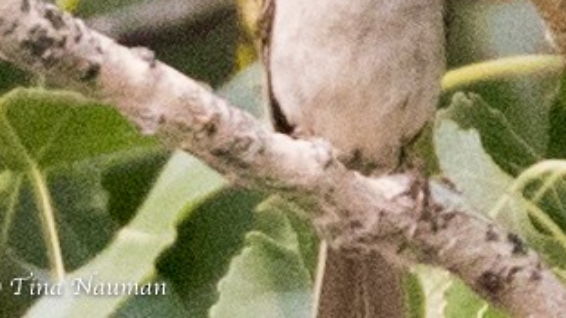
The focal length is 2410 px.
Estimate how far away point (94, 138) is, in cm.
61.2
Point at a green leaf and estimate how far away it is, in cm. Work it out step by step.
Location: (476, 172)
Edge pixels: (438, 114), (523, 232)
Size in the image = sqrt((523 - 438)^2 + (232 - 114)^2) = 145 px
Real size: about 3.6 cm
Depth = focal length * real size / size in the image = 2410 * 3.6 / 145 = 59.8 cm
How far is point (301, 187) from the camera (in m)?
0.510
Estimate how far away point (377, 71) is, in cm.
64.3
